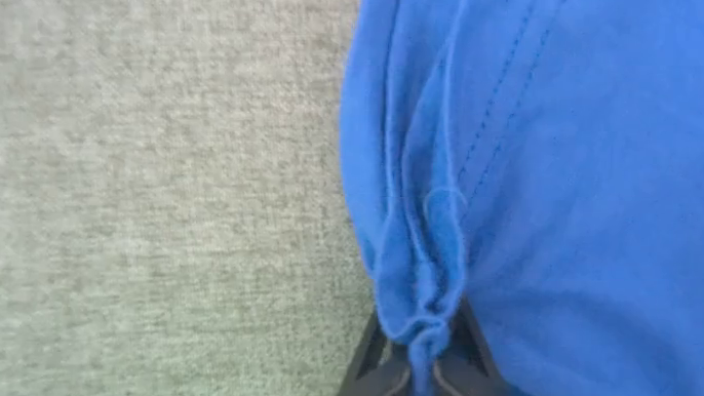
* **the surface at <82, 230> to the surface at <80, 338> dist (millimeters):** 21
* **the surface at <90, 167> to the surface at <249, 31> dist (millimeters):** 43
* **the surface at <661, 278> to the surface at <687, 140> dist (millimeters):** 32
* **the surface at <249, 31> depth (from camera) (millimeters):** 116
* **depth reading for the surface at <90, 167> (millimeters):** 113
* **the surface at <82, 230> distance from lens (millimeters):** 111
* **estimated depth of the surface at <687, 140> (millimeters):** 104
